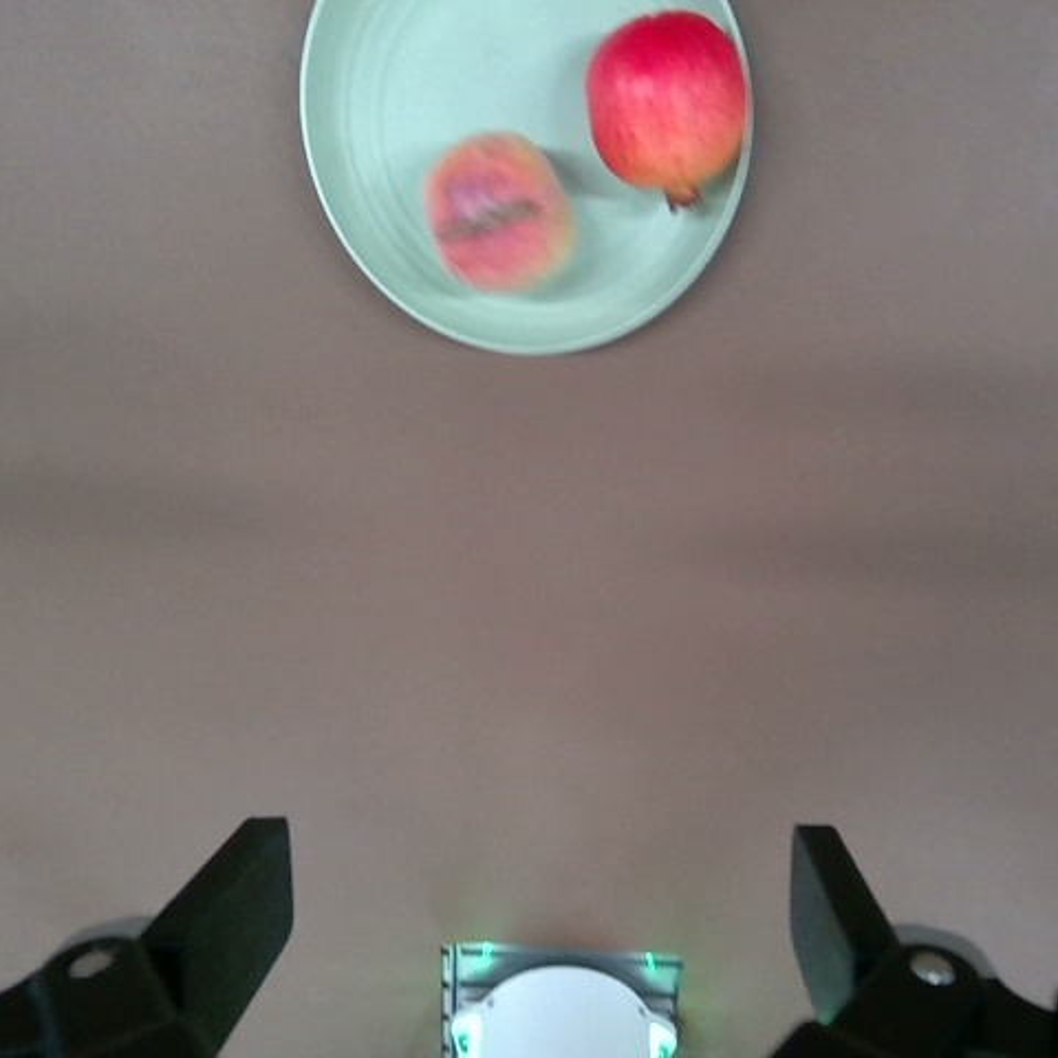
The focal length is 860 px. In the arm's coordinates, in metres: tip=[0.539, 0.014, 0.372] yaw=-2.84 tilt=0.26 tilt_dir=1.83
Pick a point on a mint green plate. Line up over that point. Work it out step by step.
Mint green plate: at (406, 78)
Going straight down, the gripper lands at: (586, 404)
Offset right in the picture ≈ -0.090 m
Offset up in the picture ≈ 0.175 m
Picture right, in the arm's axes = (cos(yaw), sin(yaw)) = (cos(-2.84), sin(-2.84)) = (-0.955, -0.297)
Picture up, in the arm's axes = (-sin(yaw), cos(yaw)) = (0.297, -0.955)
Move = offset right × picture right + offset up × picture up = -0.090 × (-0.955, -0.297) + 0.175 × (0.297, -0.955) = (0.138, -0.140) m
New position = tip + move = (0.539, 0.014) + (0.138, -0.140) = (0.677, -0.126) m
Distance to move = √(0.138² + (-0.140)²) = 0.197 m
Lined up to begin with (within 0.02 m)? 0.197 ≥ 0.02, so no
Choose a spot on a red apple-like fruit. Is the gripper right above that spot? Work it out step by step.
Red apple-like fruit: at (494, 197)
Going straight down, the gripper lands at: (586, 404)
Offset right in the picture ≈ -0.039 m
Offset up in the picture ≈ 0.116 m
Picture right, in the arm's axes = (cos(yaw), sin(yaw)) = (cos(-2.84), sin(-2.84)) = (-0.955, -0.297)
Picture up, in the arm's axes = (-sin(yaw), cos(yaw)) = (0.297, -0.955)
Move = offset right × picture right + offset up × picture up = -0.039 × (-0.955, -0.297) + 0.116 × (0.297, -0.955) = (0.072, -0.099) m
New position = tip + move = (0.539, 0.014) + (0.072, -0.099) = (0.611, -0.085) m
Distance to move = √(0.072² + (-0.099)²) = 0.122 m
Lined up (within 0.02 m)? 0.122 ≥ 0.02, so no
